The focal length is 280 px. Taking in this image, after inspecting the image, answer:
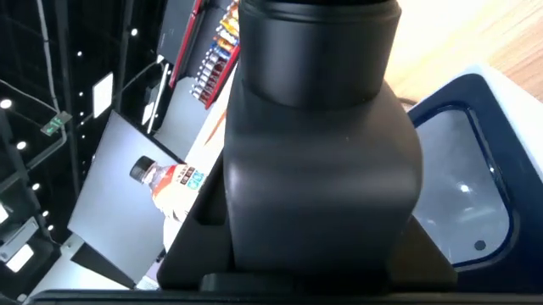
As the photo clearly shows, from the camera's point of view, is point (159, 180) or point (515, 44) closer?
point (515, 44)

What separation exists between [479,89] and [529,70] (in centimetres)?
12.3

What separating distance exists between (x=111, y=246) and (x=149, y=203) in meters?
0.199

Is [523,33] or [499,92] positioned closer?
[499,92]

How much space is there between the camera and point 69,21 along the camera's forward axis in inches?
124.77

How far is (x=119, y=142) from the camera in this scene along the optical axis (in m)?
0.662

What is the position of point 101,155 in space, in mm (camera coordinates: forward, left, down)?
(693, 413, 8)

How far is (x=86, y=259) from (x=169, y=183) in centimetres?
354.0

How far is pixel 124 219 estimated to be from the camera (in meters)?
0.762

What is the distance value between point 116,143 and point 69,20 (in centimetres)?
347.0

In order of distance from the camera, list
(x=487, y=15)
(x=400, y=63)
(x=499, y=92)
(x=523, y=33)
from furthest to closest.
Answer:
(x=400, y=63) → (x=487, y=15) → (x=523, y=33) → (x=499, y=92)

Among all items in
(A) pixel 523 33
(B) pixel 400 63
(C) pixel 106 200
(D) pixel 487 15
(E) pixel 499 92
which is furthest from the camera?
(C) pixel 106 200

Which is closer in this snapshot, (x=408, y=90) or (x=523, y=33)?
(x=523, y=33)

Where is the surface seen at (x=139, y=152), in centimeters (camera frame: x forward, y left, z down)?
(67.2, 30.9, -0.1)

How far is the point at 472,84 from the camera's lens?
12.3 cm

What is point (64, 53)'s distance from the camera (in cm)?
326.3

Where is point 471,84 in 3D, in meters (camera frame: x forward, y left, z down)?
(0.124, -0.090, -0.030)

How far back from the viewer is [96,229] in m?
0.786

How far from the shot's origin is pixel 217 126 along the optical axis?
539 millimetres

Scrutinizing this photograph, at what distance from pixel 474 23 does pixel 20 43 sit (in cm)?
392.3

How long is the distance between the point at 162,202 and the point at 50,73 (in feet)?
12.887

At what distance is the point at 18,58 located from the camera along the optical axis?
293.3cm

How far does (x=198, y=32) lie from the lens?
219.1 centimetres
